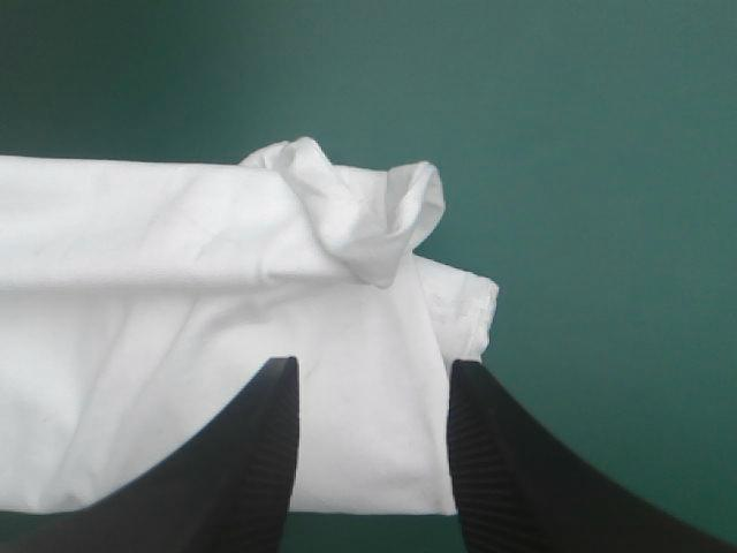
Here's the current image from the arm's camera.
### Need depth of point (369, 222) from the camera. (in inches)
The depth of point (369, 222) is 7.8 inches.

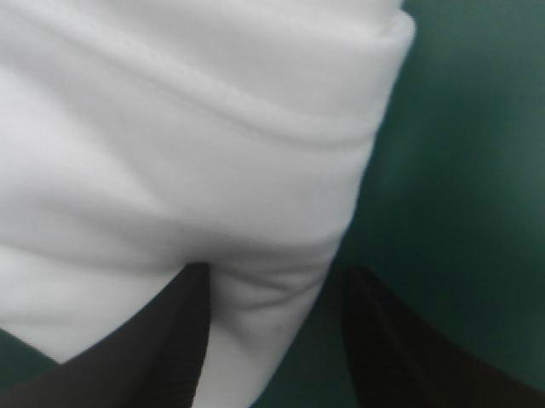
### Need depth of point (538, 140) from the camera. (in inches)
The depth of point (538, 140) is 4.1 inches.

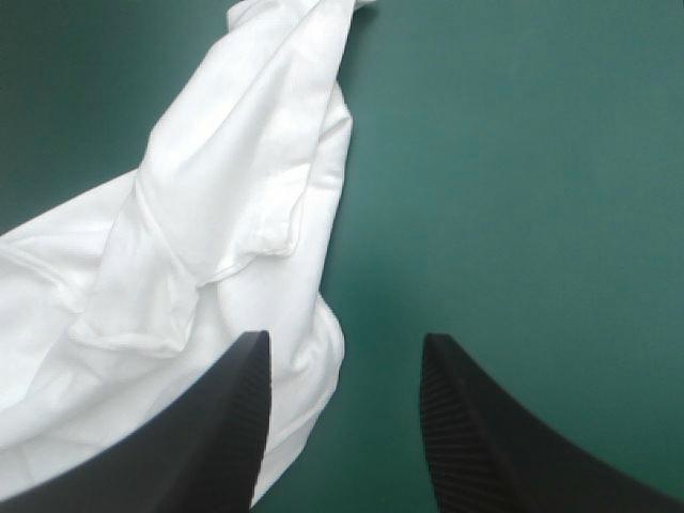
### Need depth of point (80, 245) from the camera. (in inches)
The depth of point (80, 245) is 12.5 inches.

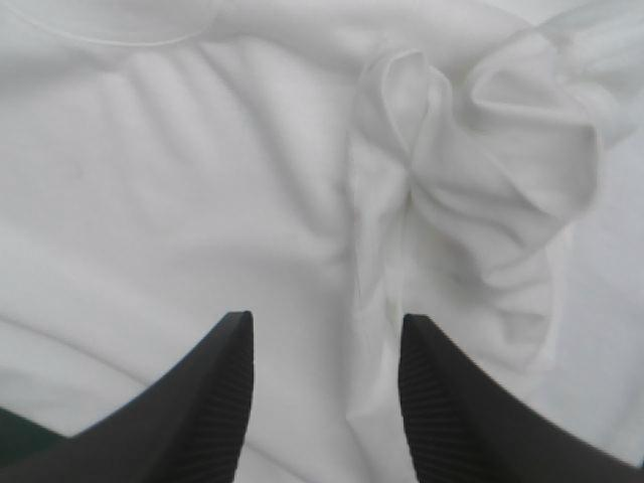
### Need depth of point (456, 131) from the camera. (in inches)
The depth of point (456, 131) is 6.6 inches.

